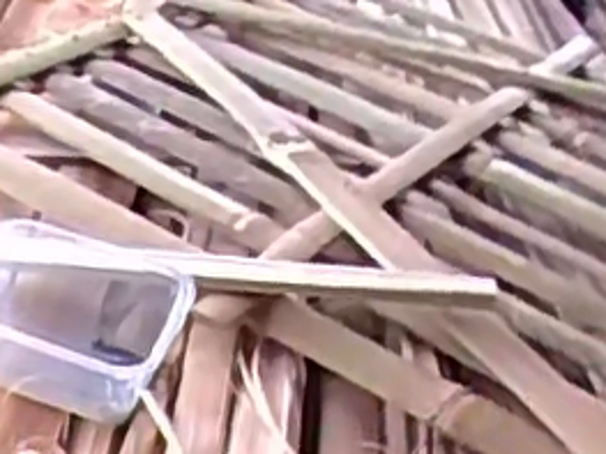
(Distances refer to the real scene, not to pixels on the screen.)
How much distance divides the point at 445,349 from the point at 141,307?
15.8cm

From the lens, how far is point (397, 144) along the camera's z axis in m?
0.844

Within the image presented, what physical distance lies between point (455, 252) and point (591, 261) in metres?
0.086

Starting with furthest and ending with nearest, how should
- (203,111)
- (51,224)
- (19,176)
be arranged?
(203,111), (19,176), (51,224)

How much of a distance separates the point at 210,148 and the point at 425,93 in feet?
0.611

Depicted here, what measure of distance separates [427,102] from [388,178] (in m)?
0.143

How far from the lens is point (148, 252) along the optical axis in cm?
66.5

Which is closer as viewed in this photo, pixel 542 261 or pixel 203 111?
pixel 542 261

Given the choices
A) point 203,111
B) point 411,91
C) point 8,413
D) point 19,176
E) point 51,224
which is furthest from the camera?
point 411,91

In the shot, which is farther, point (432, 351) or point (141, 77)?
point (141, 77)

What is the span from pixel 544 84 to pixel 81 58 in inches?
12.80

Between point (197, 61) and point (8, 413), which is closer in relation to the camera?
point (8, 413)

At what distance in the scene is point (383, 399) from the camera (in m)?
0.636

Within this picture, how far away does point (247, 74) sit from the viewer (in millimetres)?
879

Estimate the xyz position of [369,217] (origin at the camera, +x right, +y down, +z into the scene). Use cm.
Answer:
(3.8, -0.5, 73.5)

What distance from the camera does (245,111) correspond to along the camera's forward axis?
82.4 cm

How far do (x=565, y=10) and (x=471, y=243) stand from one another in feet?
1.775

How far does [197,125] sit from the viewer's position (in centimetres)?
81.5

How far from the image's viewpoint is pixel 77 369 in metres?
0.582

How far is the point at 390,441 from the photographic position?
2.005 ft

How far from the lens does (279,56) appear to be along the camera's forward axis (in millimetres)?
903

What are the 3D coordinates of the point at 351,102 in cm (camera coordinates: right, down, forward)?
(3.2, -8.4, 87.4)

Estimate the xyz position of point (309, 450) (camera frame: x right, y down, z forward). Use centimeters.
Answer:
(0.3, 10.4, 60.7)
